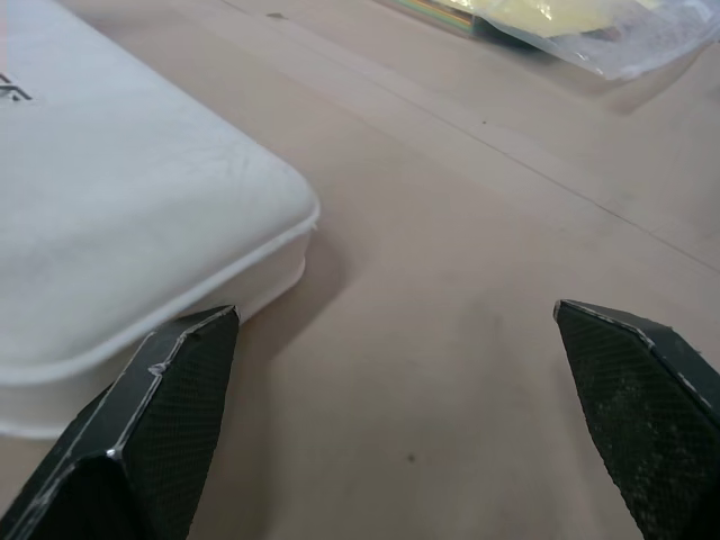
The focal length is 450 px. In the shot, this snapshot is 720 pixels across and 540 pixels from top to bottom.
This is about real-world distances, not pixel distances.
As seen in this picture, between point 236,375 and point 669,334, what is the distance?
0.288 ft

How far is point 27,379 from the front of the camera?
0.071 metres

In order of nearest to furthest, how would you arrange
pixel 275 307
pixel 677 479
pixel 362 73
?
pixel 677 479 < pixel 275 307 < pixel 362 73

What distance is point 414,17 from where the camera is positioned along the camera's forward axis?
0.310 metres

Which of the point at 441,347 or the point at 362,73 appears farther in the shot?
the point at 362,73

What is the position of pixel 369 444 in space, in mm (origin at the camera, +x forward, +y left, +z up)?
(98, -3, -39)

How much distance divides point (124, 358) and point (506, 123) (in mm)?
203

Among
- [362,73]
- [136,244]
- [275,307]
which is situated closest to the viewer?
[136,244]

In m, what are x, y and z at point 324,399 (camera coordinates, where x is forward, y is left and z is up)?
(0.104, 0.007, -0.030)

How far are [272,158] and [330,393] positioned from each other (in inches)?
2.42

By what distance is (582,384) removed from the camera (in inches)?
3.55

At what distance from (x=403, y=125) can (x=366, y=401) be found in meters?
0.138

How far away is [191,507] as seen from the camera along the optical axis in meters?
0.070

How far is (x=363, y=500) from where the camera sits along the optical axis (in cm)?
9.0

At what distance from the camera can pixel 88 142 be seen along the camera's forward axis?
0.353 ft

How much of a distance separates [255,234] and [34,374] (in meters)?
0.047

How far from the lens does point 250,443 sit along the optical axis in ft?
0.311

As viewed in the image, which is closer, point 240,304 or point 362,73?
point 240,304

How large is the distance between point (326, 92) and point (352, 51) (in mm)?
59

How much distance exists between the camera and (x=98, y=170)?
100 mm

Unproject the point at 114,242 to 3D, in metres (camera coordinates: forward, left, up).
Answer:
(0.086, 0.047, 0.005)

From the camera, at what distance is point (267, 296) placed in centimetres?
11.5

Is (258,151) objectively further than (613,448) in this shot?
Yes
